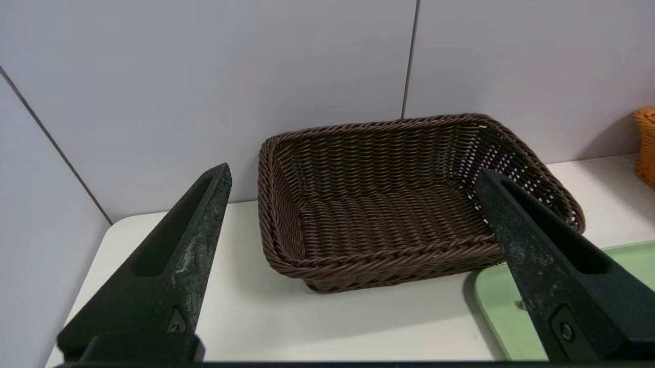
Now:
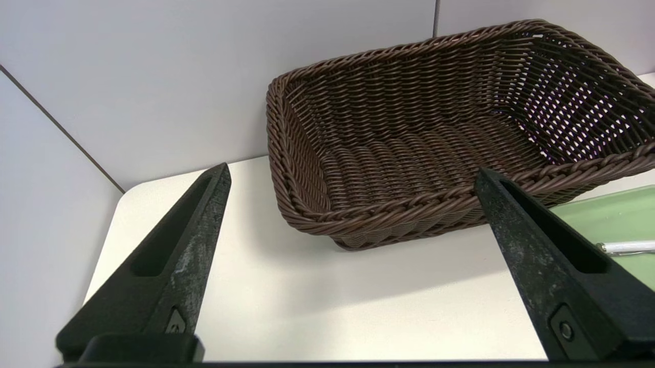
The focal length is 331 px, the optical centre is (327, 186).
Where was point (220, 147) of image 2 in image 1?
hidden
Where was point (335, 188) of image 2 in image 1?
[310, 237]
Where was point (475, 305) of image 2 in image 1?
[421, 347]
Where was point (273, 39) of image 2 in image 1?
[270, 107]
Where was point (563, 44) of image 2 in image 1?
[500, 136]
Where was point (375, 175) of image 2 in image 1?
[346, 227]
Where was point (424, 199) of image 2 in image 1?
[383, 254]
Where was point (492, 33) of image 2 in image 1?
[448, 120]
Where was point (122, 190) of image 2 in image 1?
[110, 221]
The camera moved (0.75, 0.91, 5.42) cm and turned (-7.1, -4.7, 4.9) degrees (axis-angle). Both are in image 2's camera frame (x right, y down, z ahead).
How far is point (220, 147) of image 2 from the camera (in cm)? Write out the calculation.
Match in image 1: hidden, so can't triangulate
Depth by eye: about 40.6 cm
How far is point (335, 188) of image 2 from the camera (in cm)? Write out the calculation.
Match in image 1: (310, 237)
Lens distortion: small
Without the rotation = (310, 237) rotated by (7.1, 4.7, -4.9) degrees = (340, 196)
Shift in y = 196 - 188 = 8 px, too small to triangulate
Depth by eye: about 34.7 cm
